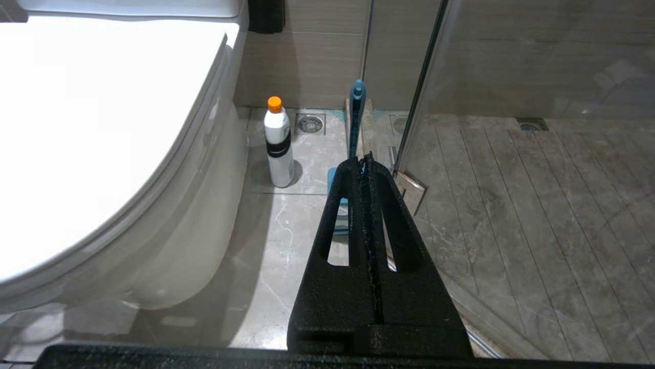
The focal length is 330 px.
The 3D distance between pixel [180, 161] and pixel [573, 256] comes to 0.518 m.
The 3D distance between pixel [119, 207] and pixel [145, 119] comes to 0.145 m.
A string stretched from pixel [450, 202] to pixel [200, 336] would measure 0.516 m.
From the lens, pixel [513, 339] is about 0.558 m away.
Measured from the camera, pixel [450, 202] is 0.481 m away.
